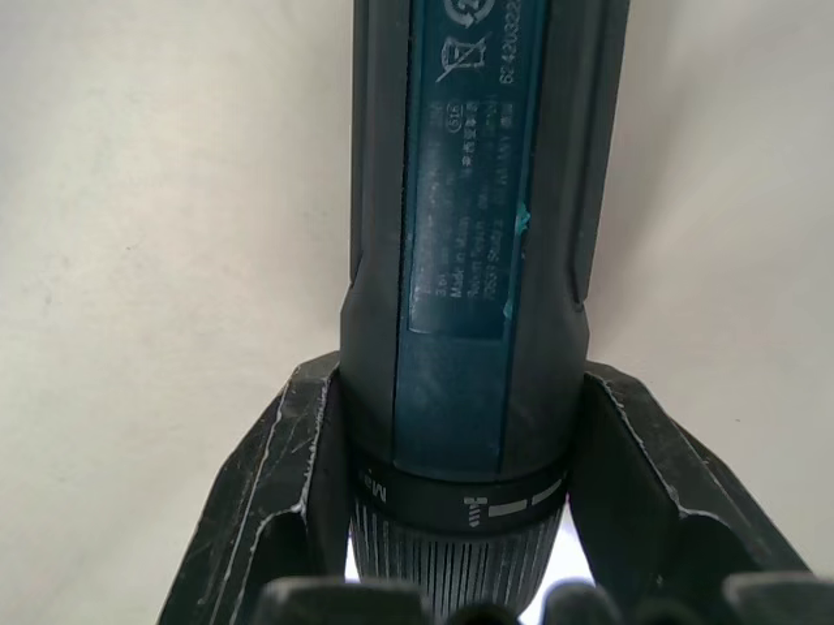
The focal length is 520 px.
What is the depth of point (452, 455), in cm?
7.2
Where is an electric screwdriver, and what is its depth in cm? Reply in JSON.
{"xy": [485, 98], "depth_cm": 6.0}
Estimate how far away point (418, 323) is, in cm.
6.7
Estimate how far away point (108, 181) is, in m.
0.101
